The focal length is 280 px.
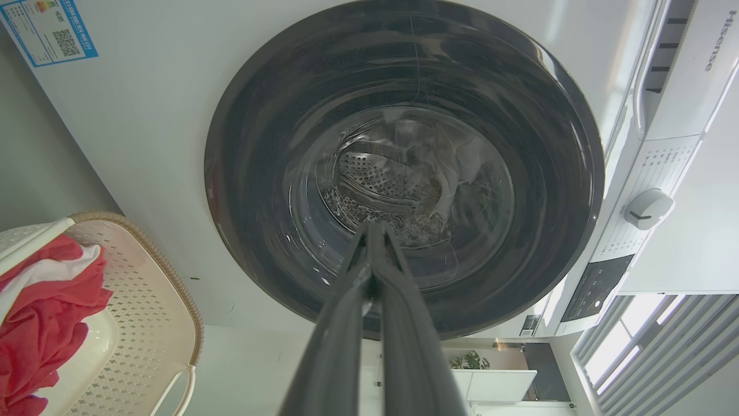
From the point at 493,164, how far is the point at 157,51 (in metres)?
0.405

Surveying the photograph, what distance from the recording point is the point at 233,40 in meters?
0.290

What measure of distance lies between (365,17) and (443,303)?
407mm

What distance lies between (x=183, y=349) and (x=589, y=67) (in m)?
0.666

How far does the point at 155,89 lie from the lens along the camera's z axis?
0.321 meters

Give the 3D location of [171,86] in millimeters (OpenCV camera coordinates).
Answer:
(-232, -157, 319)

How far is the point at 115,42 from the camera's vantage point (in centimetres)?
29.5

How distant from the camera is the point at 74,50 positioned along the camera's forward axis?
0.300m

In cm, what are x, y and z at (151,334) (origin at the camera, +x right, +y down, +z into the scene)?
(-35.4, 18.3, 44.1)

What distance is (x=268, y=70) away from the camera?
28.3 centimetres

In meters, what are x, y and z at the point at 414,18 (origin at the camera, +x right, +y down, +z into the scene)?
(0.039, -0.184, 0.251)

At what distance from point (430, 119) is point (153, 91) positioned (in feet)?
1.081

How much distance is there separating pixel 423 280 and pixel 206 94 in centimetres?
40.3

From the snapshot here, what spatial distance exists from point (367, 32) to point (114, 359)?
0.599 metres

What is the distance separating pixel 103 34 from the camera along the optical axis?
29.1 centimetres

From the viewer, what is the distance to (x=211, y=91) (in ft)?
1.041

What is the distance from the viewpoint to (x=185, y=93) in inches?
12.68

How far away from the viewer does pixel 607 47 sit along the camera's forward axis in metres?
0.263
